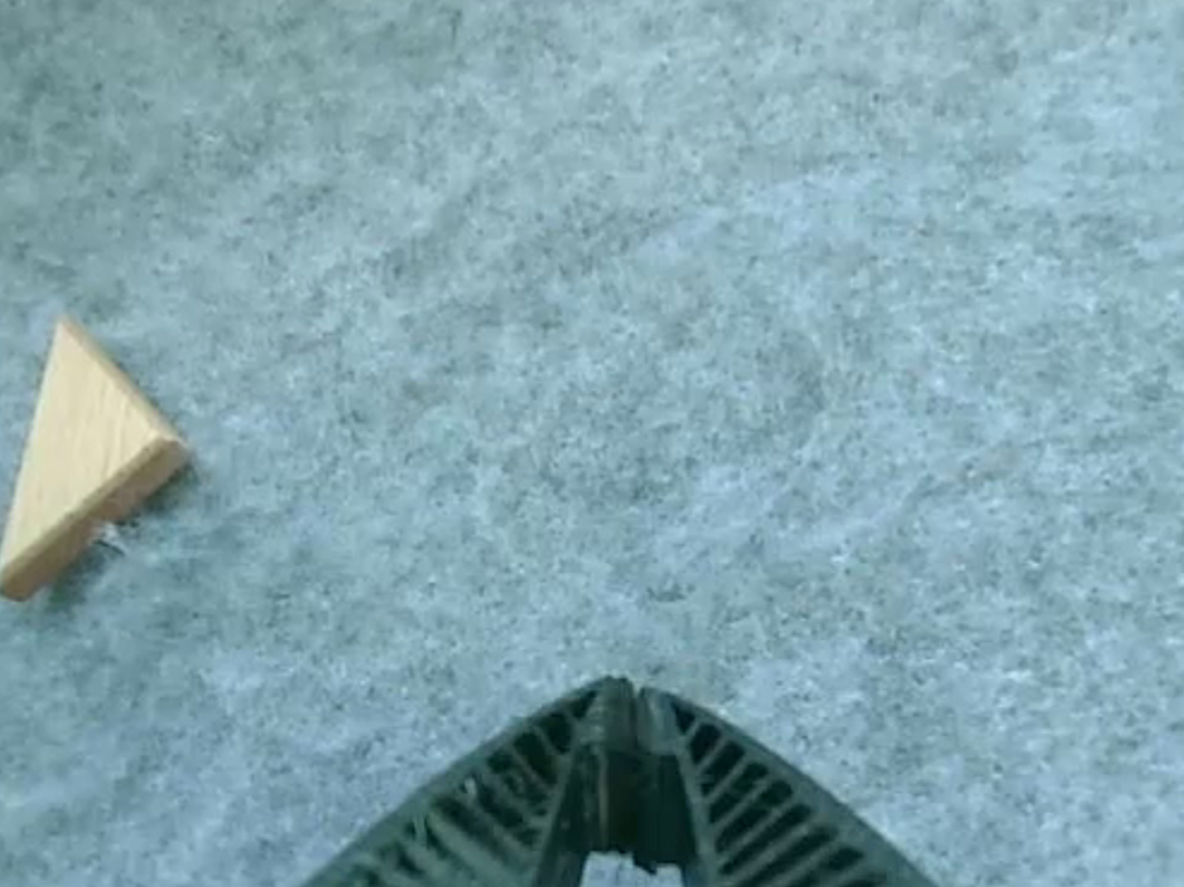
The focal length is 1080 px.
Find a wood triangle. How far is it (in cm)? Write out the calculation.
Location: (85, 456)
Opposite edges: (22, 455), (159, 489)
Span in the image = sqrt((159 - 22)**2 + (489 - 455)**2) = 141 px
Actual span ~ 2.2 cm
Depth = focal length * actual span / span in the image = 1080 * 2.2 / 141 = 16.9 cm
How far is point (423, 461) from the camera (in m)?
0.173
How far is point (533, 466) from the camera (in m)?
0.170
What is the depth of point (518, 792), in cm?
10.6
